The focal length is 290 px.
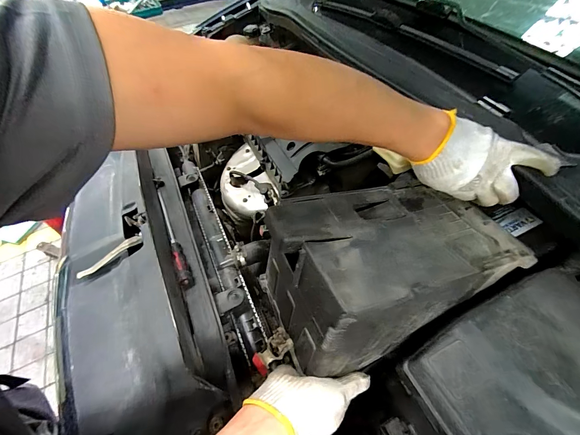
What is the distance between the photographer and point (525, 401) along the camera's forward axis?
0.995 feet

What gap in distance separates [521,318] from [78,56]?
48.2cm

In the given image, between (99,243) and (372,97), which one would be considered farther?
(99,243)

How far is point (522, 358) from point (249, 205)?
0.607 m

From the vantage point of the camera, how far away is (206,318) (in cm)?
47.3

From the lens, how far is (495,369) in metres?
0.323

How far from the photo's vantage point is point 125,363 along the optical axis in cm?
50.2

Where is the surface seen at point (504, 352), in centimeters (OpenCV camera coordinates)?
(24.4, 15.3, 32.6)

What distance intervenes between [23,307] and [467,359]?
210.0 centimetres

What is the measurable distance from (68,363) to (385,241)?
599 mm

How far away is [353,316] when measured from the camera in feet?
0.874

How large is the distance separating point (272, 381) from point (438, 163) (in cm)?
33.5

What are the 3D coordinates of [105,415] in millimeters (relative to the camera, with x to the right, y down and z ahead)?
(-293, 315, 455)

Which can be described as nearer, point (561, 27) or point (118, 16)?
point (118, 16)

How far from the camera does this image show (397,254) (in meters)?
0.346

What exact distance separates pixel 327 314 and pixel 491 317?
208 millimetres

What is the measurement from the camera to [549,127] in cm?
42.2

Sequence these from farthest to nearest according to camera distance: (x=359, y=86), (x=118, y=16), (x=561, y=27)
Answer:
(x=561, y=27), (x=359, y=86), (x=118, y=16)

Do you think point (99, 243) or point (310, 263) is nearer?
point (310, 263)

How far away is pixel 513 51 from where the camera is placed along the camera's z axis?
45.4cm

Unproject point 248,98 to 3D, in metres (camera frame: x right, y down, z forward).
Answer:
(-0.034, -0.098, 0.235)

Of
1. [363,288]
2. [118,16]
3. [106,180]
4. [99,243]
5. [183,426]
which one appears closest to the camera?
[118,16]

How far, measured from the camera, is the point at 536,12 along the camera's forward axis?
1050mm
